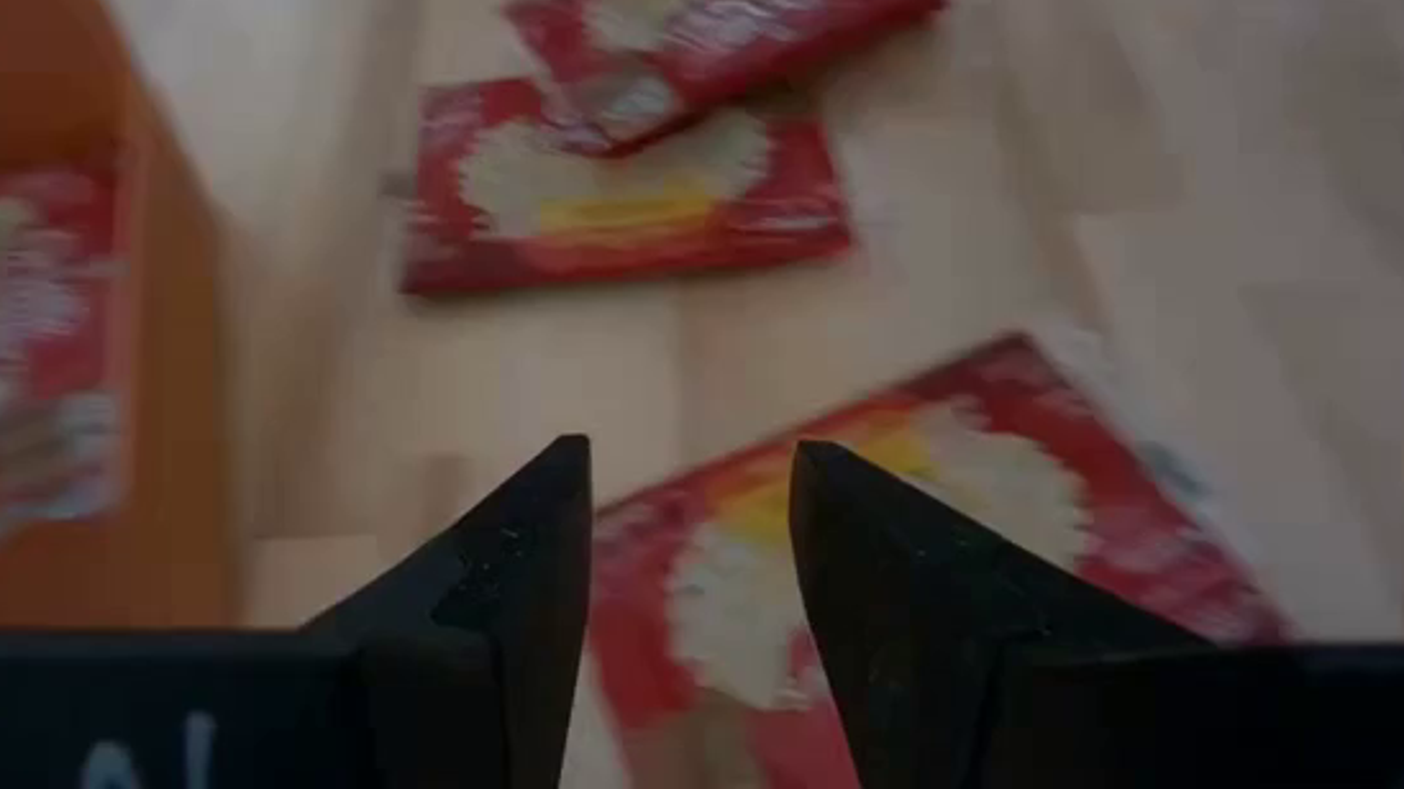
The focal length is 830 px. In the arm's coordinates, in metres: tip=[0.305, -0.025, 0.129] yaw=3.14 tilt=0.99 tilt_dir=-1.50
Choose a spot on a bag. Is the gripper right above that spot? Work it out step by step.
Bag: pixel (1038, 498)
Going straight down, the gripper lands at: (728, 694)
Error right in the image ≈ 0.084 m
Error up in the image ≈ 0.045 m
Image right, in the arm's axes = (cos(yaw), sin(yaw)) = (cos(3.14), sin(3.14)) = (-1.000, 0.002)
Image up, in the arm's axes = (-sin(yaw), cos(yaw)) = (-0.002, -1.000)
Move = error right × image right + error up × image up = 0.084 × (-1.000, 0.002) + 0.045 × (-0.002, -1.000) = (-0.084, -0.045) m
Target = tip + move = (0.305, -0.025) + (-0.084, -0.045) = (0.221, -0.070) m
Length of the move = √((-0.084)² + (-0.045)²) = 0.095 m
Lined up (within 0.02 m)? 0.095 ≥ 0.02, so no
